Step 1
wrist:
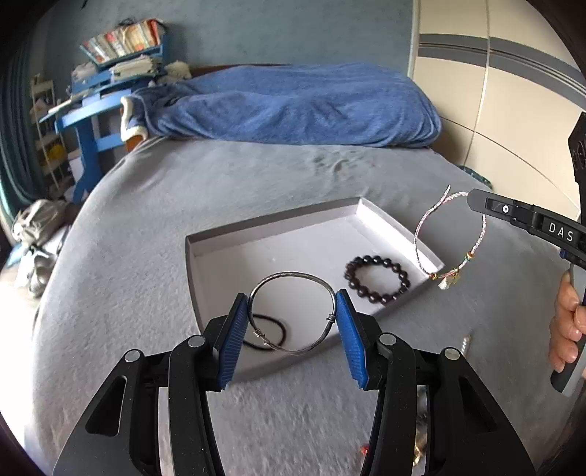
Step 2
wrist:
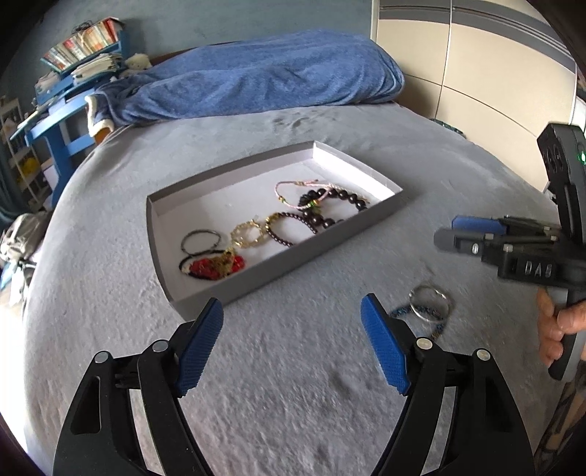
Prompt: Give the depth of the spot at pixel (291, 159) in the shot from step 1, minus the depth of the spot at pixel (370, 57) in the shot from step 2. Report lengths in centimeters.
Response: -10.6 centimetres.

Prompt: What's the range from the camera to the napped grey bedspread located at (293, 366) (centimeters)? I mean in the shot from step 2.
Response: About 15.6 centimetres.

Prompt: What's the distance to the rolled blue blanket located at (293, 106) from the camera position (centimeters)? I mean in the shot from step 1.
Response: About 74.9 centimetres.

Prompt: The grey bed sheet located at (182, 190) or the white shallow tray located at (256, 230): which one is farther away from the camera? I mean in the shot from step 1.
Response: The grey bed sheet.

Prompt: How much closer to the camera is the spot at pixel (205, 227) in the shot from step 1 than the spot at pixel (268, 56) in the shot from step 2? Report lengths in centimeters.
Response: 40.7 centimetres.

